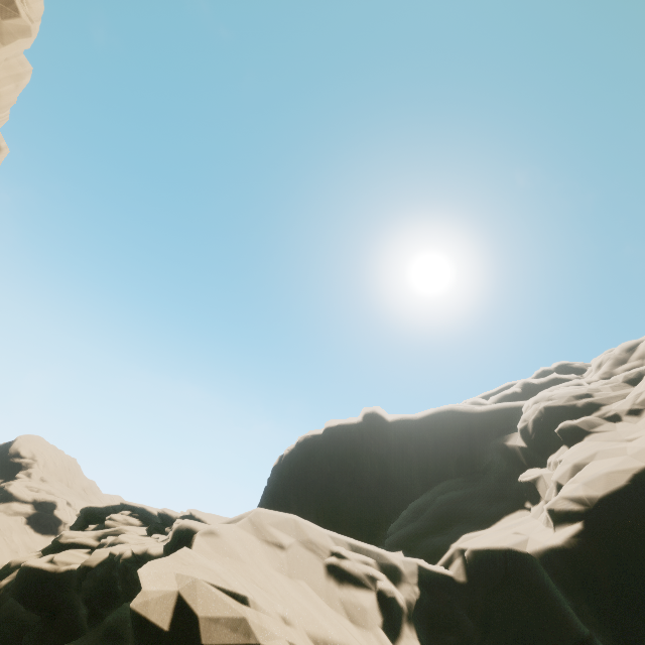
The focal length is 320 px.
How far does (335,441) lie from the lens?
3188 centimetres

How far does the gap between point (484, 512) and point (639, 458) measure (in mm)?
6940

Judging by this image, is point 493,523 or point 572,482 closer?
point 572,482

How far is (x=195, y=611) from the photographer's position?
168 inches

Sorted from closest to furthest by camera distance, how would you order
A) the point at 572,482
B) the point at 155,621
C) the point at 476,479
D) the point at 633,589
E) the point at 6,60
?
the point at 155,621 < the point at 633,589 < the point at 572,482 < the point at 476,479 < the point at 6,60

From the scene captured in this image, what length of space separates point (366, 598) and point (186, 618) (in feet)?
22.3

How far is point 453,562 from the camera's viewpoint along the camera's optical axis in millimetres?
12406

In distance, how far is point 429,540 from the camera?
1469 centimetres

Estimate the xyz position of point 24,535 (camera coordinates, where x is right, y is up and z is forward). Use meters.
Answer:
(-46.60, -33.36, 50.47)

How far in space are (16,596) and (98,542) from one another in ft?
8.76

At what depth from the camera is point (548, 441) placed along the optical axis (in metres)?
17.8

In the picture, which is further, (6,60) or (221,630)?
(6,60)

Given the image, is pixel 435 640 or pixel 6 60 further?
pixel 6 60

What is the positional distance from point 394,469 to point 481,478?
8.53m

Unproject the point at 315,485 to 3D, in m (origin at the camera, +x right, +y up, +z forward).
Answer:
(-0.60, -14.86, 29.45)

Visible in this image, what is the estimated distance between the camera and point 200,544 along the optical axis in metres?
6.61

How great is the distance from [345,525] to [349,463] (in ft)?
16.4

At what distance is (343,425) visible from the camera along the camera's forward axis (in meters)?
32.4

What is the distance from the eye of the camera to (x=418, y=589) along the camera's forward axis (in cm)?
1116

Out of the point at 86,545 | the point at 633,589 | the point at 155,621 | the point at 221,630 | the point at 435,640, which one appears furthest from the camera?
the point at 86,545

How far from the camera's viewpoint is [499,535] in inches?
486

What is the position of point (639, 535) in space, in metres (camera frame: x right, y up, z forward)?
(8.97, -6.03, 9.12)

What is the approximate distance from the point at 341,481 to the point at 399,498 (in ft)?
17.0
